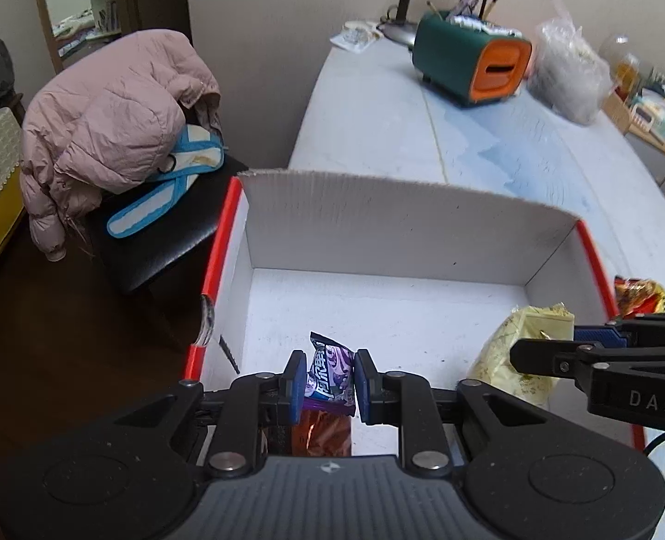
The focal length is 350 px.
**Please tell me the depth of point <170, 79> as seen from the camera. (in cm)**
About 69.2 centimeters

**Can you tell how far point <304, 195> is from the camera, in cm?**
About 23.7 centimeters

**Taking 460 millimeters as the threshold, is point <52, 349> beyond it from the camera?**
Yes

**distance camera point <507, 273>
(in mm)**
About 299 millimeters

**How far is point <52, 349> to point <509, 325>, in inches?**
About 51.2 inches

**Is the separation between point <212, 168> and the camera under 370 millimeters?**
No

